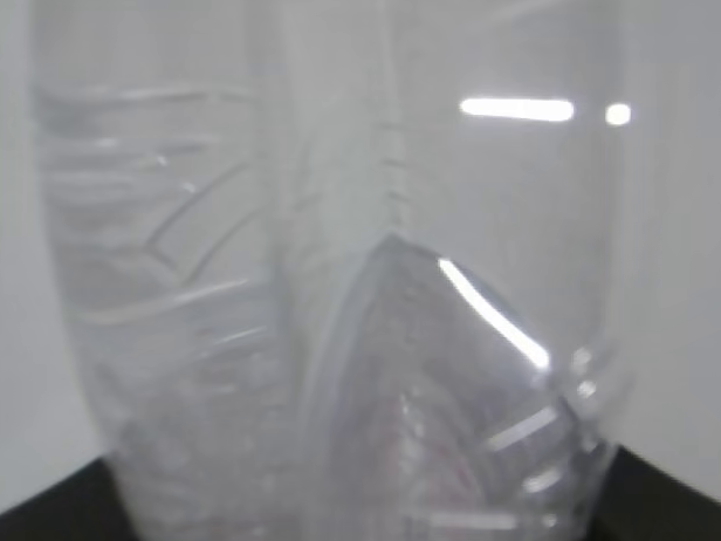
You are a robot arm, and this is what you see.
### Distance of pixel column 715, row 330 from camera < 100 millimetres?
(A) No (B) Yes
A

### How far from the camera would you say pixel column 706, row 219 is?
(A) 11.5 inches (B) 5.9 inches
A

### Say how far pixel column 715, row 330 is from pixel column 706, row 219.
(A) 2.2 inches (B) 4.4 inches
A

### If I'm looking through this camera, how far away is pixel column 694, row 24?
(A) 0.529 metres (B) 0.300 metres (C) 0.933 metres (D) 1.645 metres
B

